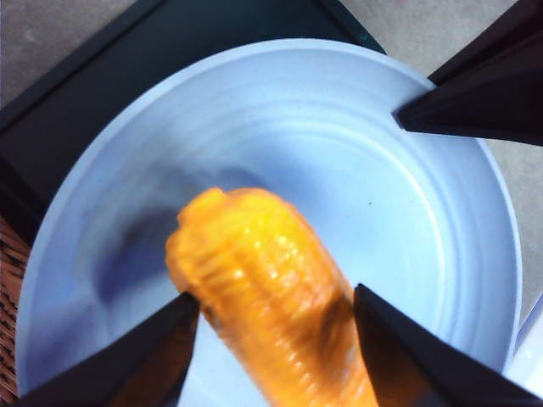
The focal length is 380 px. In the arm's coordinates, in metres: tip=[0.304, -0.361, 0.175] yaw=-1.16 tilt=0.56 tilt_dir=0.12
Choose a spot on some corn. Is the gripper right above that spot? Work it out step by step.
Corn: pixel (264, 289)
Going straight down, the gripper lands at: (281, 296)
Gap right in the image ≈ -0.006 m
Gap up in the image ≈ 0.003 m
Image right, in the arm's axes = (cos(yaw), sin(yaw)) = (cos(-1.16), sin(-1.16)) = (0.399, -0.917)
Image up, in the arm's axes = (-sin(yaw), cos(yaw)) = (0.917, 0.399)
Move = gap right × image right + gap up × image up = -0.006 × (0.399, -0.917) + 0.003 × (0.917, 0.399) = (0.000, 0.007) m
Goal = tip + move = (0.304, -0.361) + (0.000, 0.007) = (0.304, -0.354) m
Distance to move = √(0.000² + 0.007²) = 0.007 m
Lined up (within 0.02 m)? 0.007 < 0.02, so yes
